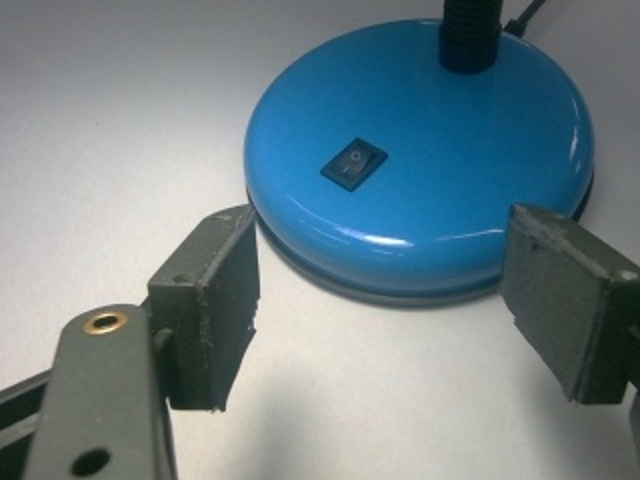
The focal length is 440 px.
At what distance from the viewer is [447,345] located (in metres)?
0.14

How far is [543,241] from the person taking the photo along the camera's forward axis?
0.08 m

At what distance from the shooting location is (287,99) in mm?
185

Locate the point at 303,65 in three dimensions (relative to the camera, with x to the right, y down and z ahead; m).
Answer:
(-0.007, -0.079, 0.196)

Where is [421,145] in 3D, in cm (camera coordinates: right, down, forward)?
(3.8, -3.5, 15.9)

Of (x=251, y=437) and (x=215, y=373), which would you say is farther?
(x=251, y=437)

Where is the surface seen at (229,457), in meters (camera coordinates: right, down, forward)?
(-0.028, 0.068, 0.137)

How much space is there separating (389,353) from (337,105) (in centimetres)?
10.0

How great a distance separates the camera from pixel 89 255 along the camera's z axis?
0.19 meters

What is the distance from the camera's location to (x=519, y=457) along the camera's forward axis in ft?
0.40

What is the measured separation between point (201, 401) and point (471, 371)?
9.3 cm

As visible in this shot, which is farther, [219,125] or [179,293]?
[219,125]

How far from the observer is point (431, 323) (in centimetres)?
14.8

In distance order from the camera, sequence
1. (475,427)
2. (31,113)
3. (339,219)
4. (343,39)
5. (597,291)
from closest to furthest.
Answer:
(597,291), (475,427), (339,219), (343,39), (31,113)

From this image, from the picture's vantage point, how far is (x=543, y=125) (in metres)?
0.15

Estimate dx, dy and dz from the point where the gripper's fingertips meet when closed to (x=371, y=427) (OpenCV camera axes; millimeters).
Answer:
(-1, 52, 23)

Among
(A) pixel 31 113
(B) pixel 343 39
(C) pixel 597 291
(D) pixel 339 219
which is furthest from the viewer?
(A) pixel 31 113

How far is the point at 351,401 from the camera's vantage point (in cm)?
13.9

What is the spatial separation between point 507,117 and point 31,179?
0.725 feet

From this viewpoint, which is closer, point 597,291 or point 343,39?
point 597,291

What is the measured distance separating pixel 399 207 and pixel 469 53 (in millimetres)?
74

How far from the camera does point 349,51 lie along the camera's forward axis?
0.641 ft

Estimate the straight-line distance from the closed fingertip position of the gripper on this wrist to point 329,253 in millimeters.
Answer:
40

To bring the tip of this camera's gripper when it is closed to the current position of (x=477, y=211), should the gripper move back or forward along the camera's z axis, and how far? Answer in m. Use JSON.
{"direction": "forward", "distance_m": 0.030}

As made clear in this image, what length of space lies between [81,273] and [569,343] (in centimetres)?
18.0

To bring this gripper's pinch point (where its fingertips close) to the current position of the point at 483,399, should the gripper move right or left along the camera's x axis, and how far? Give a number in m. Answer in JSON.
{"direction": "right", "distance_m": 0.034}
